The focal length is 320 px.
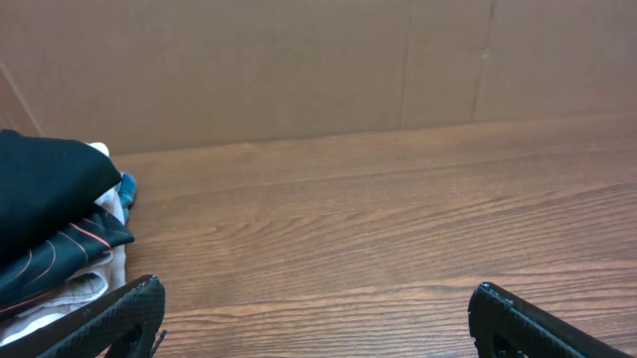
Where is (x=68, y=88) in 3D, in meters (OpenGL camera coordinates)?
(-0.421, 0.154, -0.535)

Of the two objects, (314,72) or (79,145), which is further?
(314,72)

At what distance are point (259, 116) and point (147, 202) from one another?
24.2cm

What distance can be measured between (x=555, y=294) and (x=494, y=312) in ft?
0.877

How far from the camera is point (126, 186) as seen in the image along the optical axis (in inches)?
17.45

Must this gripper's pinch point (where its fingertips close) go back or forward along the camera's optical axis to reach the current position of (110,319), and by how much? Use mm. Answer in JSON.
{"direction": "back", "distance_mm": 23}

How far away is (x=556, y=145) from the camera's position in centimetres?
52.8

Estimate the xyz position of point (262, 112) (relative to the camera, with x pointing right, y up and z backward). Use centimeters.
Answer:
(-10.5, 12.2, -58.9)

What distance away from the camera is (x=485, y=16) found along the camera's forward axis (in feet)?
1.765

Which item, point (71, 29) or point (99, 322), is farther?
point (71, 29)

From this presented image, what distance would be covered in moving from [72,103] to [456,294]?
650 mm

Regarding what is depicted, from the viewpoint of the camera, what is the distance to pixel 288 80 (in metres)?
0.563

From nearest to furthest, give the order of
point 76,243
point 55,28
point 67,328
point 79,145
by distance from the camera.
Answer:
point 67,328, point 76,243, point 79,145, point 55,28

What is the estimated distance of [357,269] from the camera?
0.322 m

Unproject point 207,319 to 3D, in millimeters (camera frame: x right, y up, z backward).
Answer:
(-98, -123, -281)

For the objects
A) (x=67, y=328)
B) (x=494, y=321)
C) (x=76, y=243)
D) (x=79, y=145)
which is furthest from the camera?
(x=79, y=145)

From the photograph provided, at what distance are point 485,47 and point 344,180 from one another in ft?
1.177

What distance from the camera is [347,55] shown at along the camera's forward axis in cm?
55.0

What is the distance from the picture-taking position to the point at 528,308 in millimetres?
74

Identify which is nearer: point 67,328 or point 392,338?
point 67,328

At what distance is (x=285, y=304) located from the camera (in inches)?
11.47

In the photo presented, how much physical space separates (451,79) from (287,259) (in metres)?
0.458

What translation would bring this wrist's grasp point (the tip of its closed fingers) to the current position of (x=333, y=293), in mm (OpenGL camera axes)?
(14, -72, -203)

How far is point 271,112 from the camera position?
59.1cm

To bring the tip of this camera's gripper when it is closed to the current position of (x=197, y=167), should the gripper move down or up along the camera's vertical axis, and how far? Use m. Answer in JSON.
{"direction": "up", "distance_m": 0.054}

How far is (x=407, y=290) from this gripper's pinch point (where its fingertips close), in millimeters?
228

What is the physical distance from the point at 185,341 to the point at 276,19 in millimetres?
462
